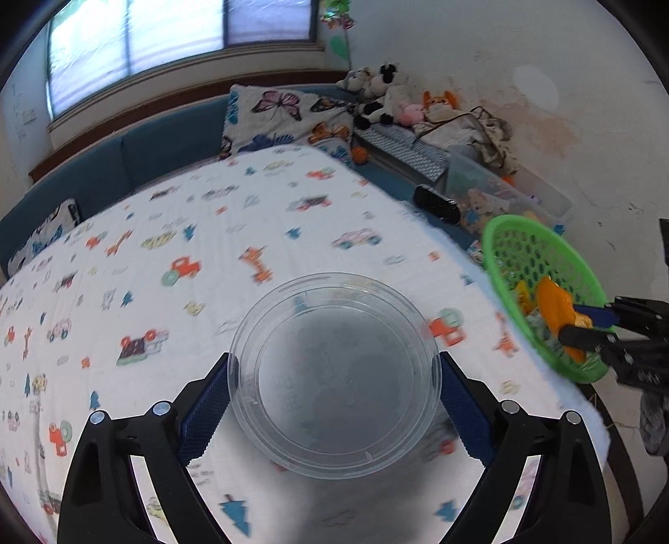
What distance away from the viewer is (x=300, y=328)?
0.112m

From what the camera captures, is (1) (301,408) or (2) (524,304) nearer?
(1) (301,408)

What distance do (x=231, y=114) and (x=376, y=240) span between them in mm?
977

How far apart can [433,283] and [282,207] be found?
196mm

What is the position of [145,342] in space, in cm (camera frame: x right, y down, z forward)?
(-16.2, 5.0, 17.4)

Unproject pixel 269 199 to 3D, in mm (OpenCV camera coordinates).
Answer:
(-83, -110, 316)

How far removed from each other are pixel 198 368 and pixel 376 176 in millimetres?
1045

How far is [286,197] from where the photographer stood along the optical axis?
0.319m

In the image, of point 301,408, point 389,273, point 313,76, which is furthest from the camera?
point 313,76

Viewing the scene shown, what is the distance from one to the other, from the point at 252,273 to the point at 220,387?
0.151 meters

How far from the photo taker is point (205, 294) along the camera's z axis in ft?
0.693

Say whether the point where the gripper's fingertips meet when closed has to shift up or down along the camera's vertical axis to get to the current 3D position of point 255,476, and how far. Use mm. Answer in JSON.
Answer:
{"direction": "down", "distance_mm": 84}

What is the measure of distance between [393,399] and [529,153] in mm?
1029

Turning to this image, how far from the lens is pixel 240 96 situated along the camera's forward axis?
2.629 feet

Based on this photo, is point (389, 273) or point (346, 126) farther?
point (346, 126)

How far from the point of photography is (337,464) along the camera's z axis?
9.0 centimetres

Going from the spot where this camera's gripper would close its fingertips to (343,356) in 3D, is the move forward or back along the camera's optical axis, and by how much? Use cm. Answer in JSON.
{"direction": "back", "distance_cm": 2.3}

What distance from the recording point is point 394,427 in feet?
0.317

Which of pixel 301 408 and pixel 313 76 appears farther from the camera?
pixel 313 76

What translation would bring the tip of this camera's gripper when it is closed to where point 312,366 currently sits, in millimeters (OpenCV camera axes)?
(-9, 0, -25)

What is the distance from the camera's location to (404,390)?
0.102 metres

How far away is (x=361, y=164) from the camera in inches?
43.02

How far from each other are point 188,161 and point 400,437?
3.892 ft

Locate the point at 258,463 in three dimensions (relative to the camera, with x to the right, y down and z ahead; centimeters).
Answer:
(-4.7, 11.2, 12.8)

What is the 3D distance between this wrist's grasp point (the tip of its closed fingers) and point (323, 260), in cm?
12.9

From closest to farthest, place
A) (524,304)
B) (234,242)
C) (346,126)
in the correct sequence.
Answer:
1. (234,242)
2. (524,304)
3. (346,126)

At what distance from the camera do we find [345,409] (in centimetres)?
9.9
